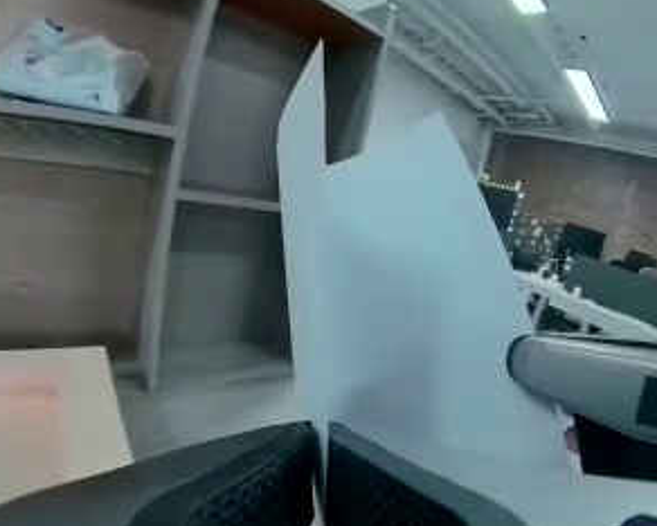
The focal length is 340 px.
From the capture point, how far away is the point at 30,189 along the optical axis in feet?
1.135

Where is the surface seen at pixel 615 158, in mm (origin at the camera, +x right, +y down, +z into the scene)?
(3700, -1323, 3565)

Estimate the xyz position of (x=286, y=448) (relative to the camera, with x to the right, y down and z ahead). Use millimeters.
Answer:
(-11, 52, 88)

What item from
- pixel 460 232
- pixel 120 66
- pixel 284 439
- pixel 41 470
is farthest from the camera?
pixel 120 66

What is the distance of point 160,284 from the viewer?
0.375 meters

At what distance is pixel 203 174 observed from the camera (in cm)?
48.2

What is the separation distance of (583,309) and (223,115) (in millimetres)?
2091

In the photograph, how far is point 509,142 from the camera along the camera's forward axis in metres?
4.702

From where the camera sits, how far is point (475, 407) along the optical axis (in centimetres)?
15.0

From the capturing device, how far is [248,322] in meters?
0.625

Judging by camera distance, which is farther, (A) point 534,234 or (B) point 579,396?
(A) point 534,234

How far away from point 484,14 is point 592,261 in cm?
228.5

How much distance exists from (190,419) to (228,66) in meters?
0.493

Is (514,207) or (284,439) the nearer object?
(284,439)

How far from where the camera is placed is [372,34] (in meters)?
0.432

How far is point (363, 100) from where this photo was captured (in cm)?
47.3

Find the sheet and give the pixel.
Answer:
(388, 266)

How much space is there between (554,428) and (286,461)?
5.27 inches
